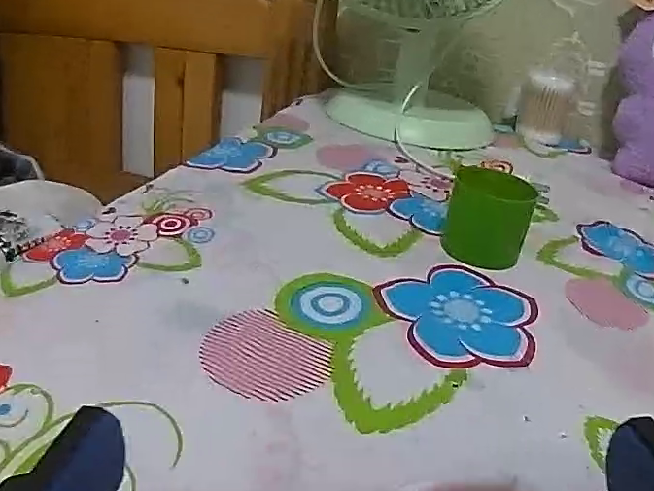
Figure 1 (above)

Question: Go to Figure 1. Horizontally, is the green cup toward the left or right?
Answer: Right.

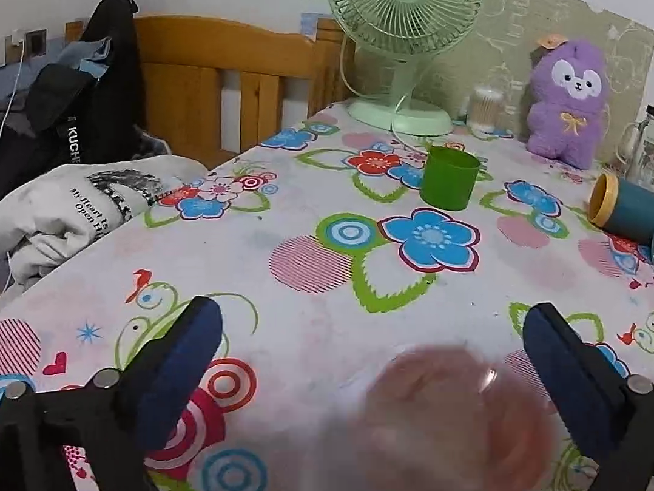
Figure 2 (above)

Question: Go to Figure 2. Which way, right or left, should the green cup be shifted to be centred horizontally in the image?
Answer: Left.

